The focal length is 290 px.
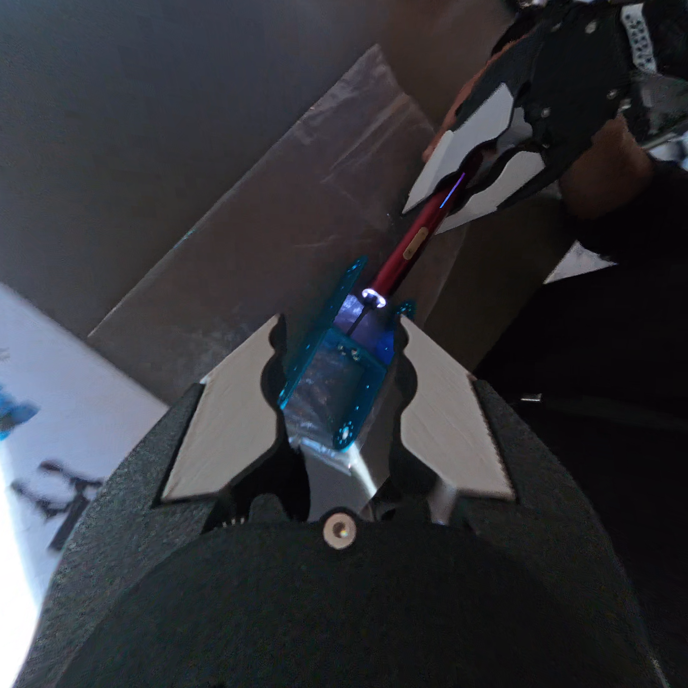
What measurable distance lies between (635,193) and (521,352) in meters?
0.244

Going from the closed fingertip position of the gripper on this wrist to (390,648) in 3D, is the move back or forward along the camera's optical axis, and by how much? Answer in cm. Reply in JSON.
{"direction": "back", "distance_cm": 11.3}

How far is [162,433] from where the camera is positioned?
2.92 inches

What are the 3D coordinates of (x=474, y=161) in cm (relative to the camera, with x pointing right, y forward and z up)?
(10.7, 23.7, 15.0)

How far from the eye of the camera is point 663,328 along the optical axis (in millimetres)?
230

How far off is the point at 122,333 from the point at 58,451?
0.199 feet

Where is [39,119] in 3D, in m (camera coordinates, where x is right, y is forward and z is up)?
(-0.146, 0.138, 0.108)

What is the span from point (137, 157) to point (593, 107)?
0.964ft

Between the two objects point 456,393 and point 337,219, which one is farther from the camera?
point 337,219

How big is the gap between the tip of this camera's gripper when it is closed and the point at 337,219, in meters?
0.105

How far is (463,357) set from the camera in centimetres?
28.3

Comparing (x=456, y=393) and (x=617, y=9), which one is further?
(x=617, y=9)

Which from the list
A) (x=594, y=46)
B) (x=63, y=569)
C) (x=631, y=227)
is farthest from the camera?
(x=631, y=227)

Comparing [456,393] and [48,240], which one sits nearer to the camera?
[456,393]

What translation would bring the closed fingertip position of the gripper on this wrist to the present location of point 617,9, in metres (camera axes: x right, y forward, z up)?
(0.164, 0.020, 0.186)

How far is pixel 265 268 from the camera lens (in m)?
0.190

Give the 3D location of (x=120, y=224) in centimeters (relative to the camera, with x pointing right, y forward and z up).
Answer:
(-11.8, 15.2, 6.3)

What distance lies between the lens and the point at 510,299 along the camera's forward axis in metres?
0.331

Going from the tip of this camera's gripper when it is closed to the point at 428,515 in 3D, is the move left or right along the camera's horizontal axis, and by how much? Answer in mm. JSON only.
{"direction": "right", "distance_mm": 17}

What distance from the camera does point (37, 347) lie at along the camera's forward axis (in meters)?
0.133

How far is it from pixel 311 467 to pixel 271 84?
265 mm

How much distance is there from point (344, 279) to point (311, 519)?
0.168m

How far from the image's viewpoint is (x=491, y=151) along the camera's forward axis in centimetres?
24.7

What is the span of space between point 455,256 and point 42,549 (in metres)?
0.343

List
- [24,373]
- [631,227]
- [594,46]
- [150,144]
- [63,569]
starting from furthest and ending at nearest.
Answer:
[631,227]
[594,46]
[150,144]
[24,373]
[63,569]

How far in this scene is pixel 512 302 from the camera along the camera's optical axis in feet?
1.087

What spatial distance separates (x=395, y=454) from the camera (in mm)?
76
